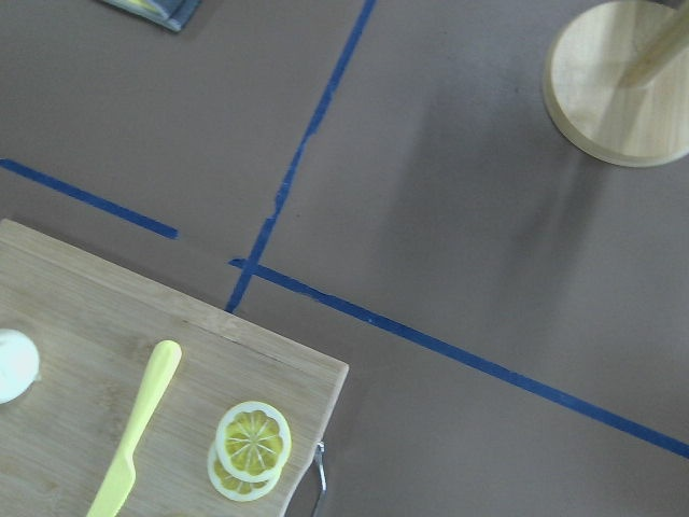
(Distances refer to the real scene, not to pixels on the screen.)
The spot at x=228, y=134 lies at a distance from the spot at x=255, y=220 of about 0.086 m.
The distance between the lens and the spot at x=142, y=472 is 0.391 m.
The z-distance from the camera to the spot at x=323, y=30 is 0.465 m.
The z-distance from the camera to the spot at x=450, y=292 is 0.415 m.
In this image, the depth of the spot at x=228, y=134 is roughly 0.453 m.
